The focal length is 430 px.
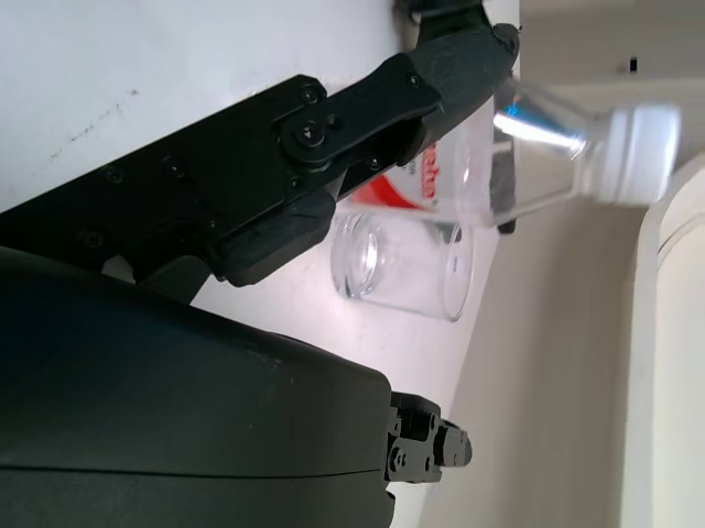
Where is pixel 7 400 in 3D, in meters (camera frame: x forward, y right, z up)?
(0.043, -0.036, -0.014)

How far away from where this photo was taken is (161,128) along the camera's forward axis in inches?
6.96

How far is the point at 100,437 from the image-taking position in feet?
0.164

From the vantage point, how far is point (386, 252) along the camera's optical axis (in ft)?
1.046

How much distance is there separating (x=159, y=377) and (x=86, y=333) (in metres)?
0.010

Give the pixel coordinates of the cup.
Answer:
[402,259]

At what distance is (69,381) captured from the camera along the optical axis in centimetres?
4.8

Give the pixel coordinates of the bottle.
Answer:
(540, 136)

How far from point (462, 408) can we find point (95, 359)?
70.8 cm

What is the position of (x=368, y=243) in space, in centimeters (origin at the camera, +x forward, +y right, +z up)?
(32.1, 0.5, 1.6)

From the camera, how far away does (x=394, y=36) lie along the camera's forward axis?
0.332m

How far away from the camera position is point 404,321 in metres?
0.453

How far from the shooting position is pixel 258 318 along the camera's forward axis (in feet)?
0.811

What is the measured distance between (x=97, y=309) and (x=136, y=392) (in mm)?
11

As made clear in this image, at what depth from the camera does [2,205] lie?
0.442ft
